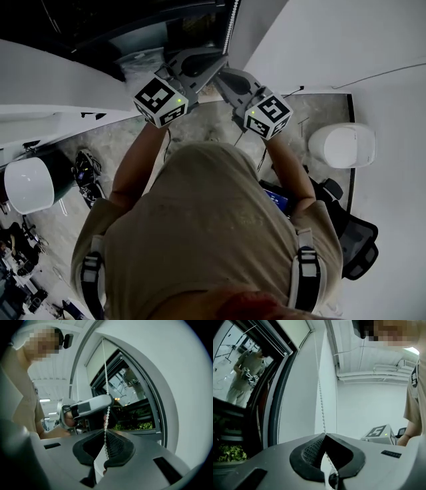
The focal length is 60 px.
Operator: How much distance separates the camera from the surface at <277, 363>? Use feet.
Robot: Approximately 1.3 ft
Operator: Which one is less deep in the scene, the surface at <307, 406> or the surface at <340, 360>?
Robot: The surface at <307, 406>
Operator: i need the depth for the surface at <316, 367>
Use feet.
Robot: Approximately 1.1 ft
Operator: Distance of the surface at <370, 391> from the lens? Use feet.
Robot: Approximately 5.2 ft
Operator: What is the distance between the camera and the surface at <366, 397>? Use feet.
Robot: Approximately 5.3 ft
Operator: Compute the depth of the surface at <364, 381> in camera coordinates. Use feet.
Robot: Approximately 5.5 ft
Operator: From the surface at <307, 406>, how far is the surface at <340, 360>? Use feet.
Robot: Approximately 5.2 ft
